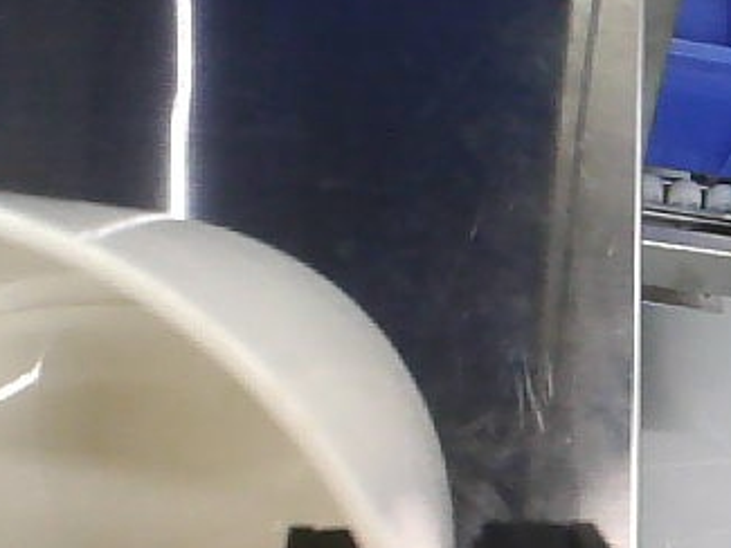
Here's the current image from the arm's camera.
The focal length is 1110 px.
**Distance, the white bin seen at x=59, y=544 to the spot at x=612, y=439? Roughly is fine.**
0.19 metres

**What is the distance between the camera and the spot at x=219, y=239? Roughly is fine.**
0.12 metres

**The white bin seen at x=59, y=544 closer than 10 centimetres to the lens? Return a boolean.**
false

